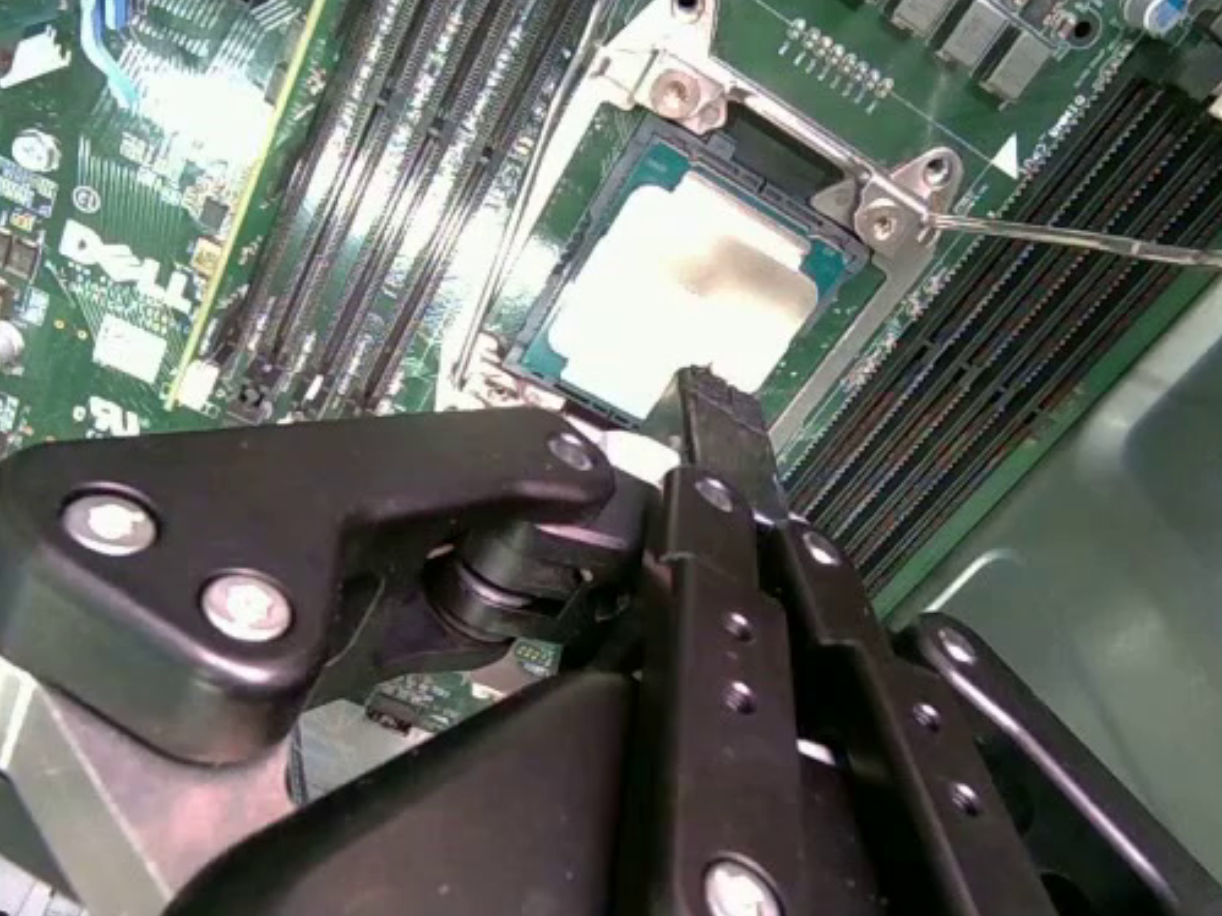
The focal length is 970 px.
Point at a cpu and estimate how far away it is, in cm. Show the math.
Pixel: (682, 290)
Endpoints: (621, 410), (749, 203)
Span in the image = sqrt((749 - 621)^2 + (410 - 203)^2) = 243 px
True span ≈ 4.8 cm
Distance from the camera = focal length * true span / span in the image = 970 * 4.8 / 243 = 19.2 cm
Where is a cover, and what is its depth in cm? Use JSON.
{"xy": [792, 155], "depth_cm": 17.6}
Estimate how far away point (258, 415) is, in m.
0.192
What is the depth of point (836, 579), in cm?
12.4
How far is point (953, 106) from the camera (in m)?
0.173
